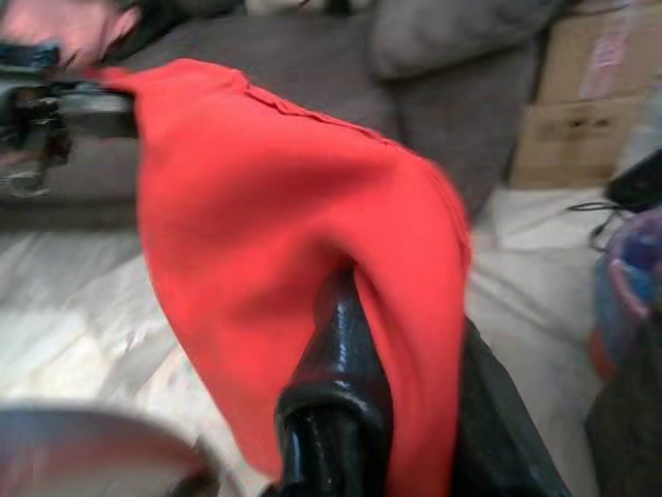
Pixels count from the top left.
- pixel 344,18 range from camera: 35.9 inches
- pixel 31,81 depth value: 8.6 inches
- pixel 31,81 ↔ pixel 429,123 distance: 27.4 inches
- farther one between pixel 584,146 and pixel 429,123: Pixel 584,146
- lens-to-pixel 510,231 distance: 38.5 inches
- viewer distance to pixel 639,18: 30.7 inches
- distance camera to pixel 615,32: 31.3 inches
